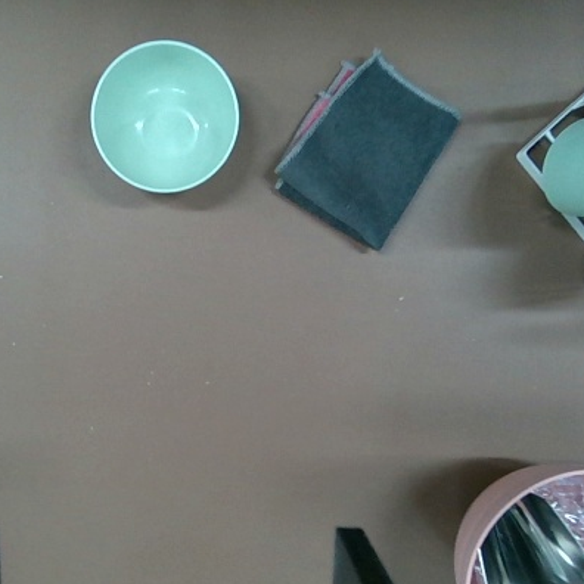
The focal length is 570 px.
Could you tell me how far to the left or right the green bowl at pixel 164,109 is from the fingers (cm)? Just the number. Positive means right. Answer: -2.5
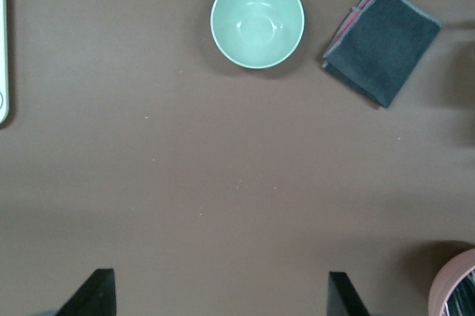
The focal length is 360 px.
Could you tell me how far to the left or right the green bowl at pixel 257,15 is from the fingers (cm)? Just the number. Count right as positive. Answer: +2.7
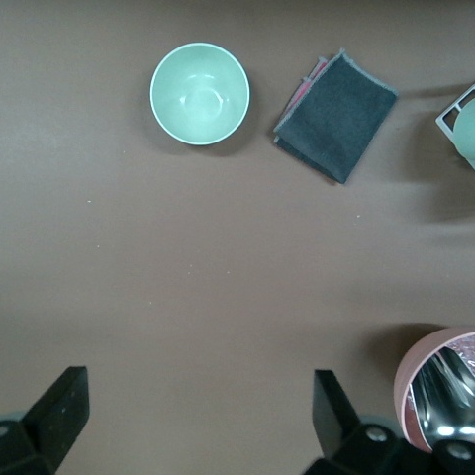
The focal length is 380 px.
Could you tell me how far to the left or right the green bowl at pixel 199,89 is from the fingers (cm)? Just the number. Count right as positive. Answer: -2.5
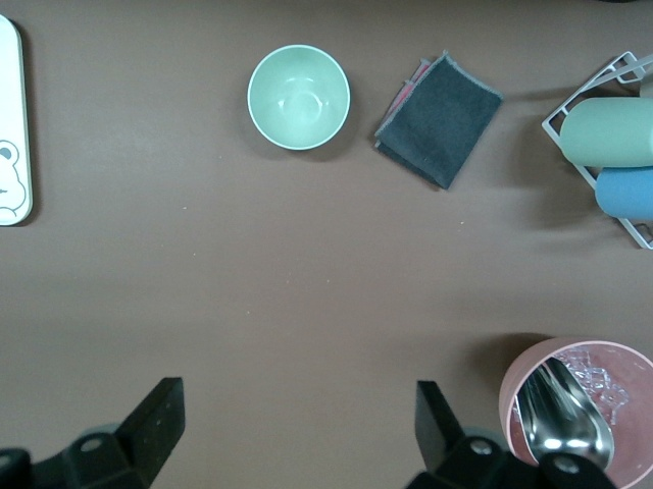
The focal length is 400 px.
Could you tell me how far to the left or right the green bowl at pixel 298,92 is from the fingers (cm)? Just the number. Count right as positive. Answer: -2.5
